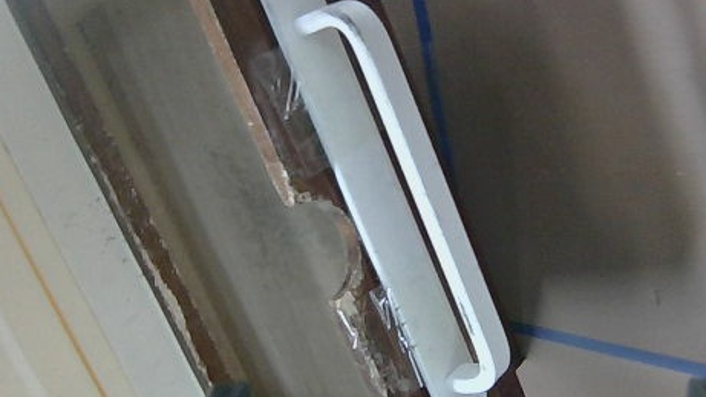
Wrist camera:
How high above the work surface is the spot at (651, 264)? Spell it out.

zero centimetres

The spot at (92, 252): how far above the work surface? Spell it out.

twenty-two centimetres

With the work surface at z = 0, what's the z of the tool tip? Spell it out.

twenty-four centimetres

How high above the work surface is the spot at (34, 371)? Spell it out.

twenty-seven centimetres

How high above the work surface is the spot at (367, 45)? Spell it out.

sixteen centimetres

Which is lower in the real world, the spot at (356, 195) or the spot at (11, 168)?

the spot at (356, 195)

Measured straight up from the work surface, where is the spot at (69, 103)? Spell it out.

twenty centimetres

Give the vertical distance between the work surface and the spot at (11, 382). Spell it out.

twenty-eight centimetres

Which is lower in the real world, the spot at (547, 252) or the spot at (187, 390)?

the spot at (547, 252)

